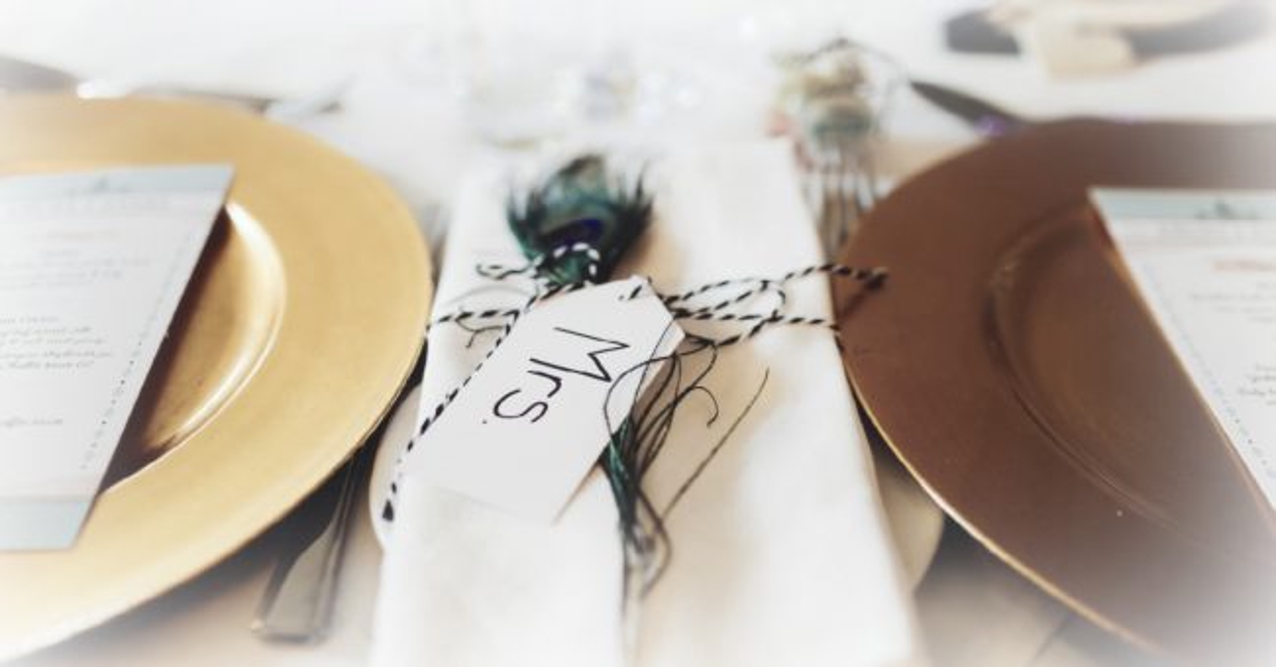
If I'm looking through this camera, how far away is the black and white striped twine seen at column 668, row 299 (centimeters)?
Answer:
About 39.0 cm.
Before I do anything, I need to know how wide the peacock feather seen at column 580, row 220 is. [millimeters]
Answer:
About 43 mm.
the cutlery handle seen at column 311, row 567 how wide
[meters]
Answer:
About 0.015 m.
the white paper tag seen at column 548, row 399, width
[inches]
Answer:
About 1.5 in.
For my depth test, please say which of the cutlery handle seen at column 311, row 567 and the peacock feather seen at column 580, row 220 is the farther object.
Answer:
The peacock feather.
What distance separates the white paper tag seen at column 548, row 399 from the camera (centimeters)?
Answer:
About 35.1 cm.
